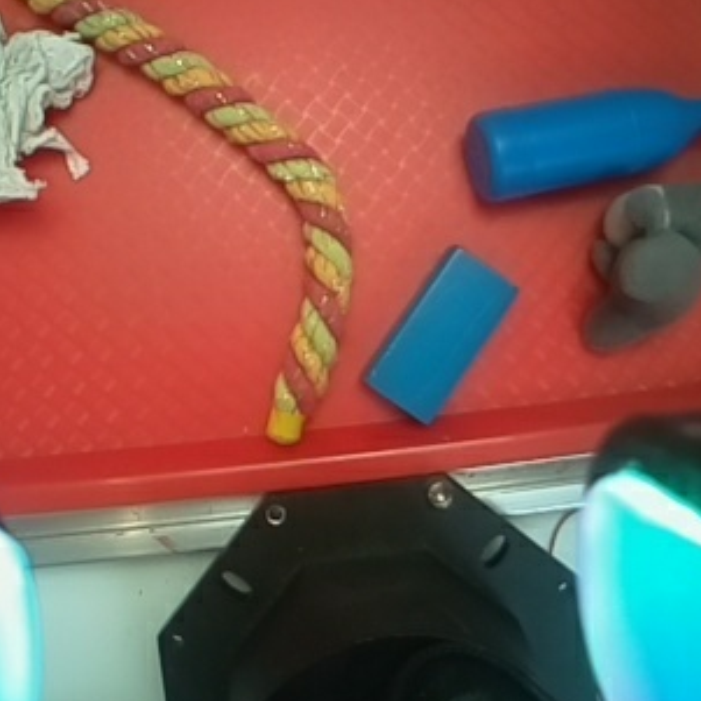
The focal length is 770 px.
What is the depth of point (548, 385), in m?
0.292
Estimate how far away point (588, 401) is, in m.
0.290
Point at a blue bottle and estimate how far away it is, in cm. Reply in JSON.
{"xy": [609, 138], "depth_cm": 27.5}
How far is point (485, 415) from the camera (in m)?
0.288
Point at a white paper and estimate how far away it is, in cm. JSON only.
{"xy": [1, 103], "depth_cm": 27.5}
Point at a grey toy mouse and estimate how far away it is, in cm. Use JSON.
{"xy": [667, 262], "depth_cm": 26.7}
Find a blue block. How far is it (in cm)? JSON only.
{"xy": [436, 334], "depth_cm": 28.1}
